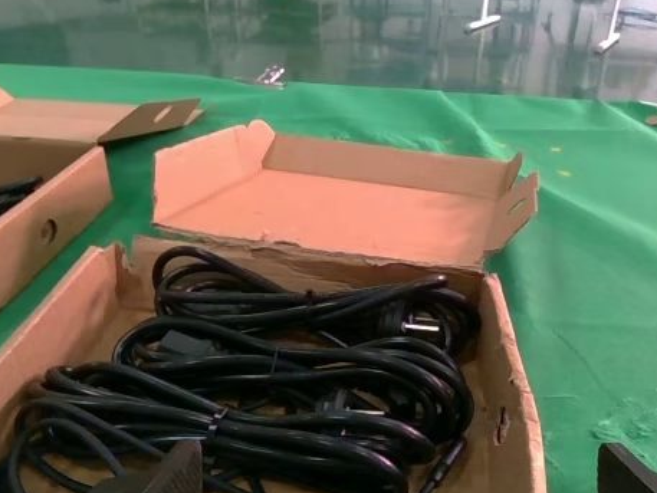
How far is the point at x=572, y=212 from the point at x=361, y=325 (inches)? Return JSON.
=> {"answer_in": 9.8}
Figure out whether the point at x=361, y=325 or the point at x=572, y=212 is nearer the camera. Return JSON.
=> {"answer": "point at x=361, y=325"}
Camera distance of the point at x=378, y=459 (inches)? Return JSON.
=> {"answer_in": 9.4}
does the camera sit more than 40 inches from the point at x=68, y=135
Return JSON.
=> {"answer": false}
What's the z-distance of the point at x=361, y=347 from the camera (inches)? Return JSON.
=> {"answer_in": 11.9}
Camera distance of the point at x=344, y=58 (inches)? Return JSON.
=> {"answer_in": 118.2}
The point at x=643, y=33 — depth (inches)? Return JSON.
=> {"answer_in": 124.2}
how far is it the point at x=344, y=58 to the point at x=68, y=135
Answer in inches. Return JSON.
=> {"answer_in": 104.7}
